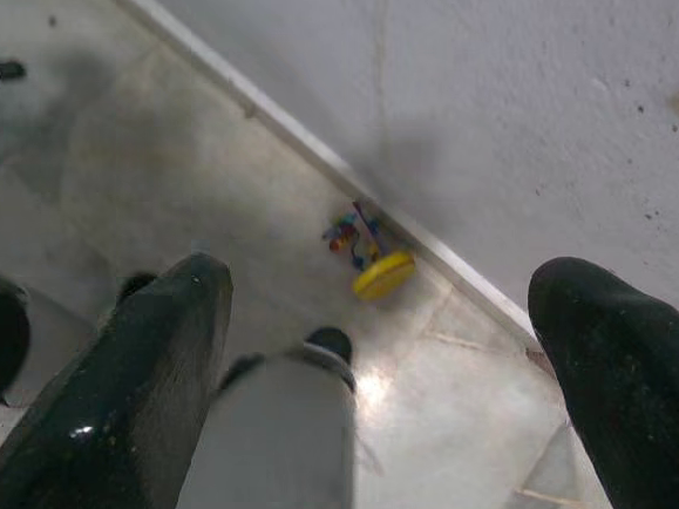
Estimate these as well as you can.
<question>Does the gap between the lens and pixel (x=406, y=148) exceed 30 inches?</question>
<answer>No.</answer>
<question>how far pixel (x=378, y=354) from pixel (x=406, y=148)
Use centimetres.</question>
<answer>Around 34.1 centimetres.</answer>
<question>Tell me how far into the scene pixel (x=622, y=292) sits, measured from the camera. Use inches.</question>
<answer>Around 3.1 inches.</answer>
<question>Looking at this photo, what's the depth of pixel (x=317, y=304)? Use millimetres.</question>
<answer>Around 646 millimetres.</answer>
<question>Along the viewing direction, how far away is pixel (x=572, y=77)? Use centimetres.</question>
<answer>Around 18.7 centimetres.</answer>
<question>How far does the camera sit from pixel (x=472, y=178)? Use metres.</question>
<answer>Around 0.331 metres.</answer>
